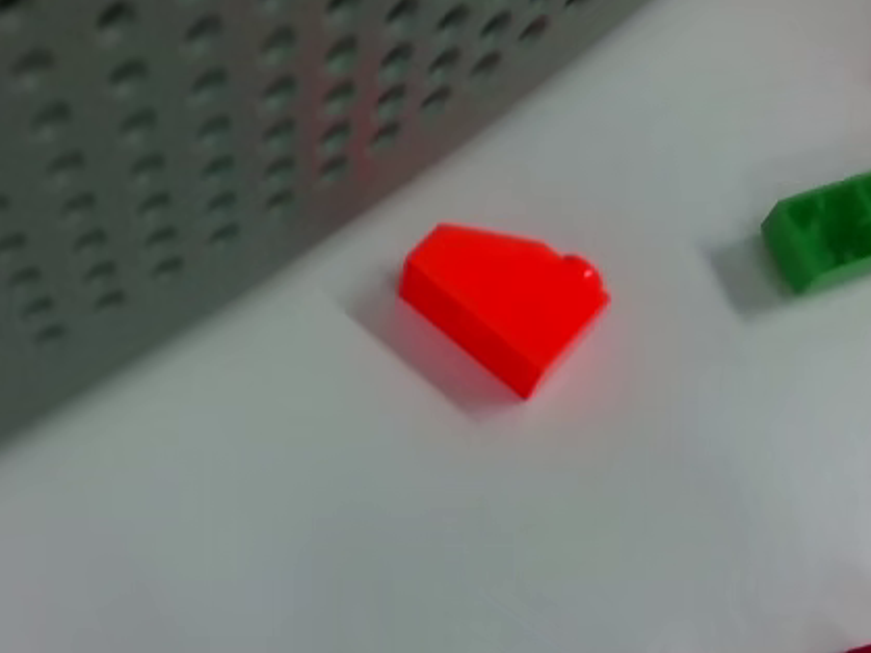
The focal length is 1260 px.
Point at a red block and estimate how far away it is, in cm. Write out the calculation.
Location: (512, 300)
Opposite edges: (436, 231), (571, 344)
Span in the image = √((571 - 436)² + (344 - 231)²) = 176 px
Actual span ≈ 3.1 cm
Distance = focal length · actual span / span in the image = 1260 · 3.1 / 176 = 22.2 cm
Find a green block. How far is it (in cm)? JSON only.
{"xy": [840, 231], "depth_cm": 23.2}
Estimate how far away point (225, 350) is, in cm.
23.1
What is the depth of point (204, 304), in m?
0.214
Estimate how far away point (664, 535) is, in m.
0.221
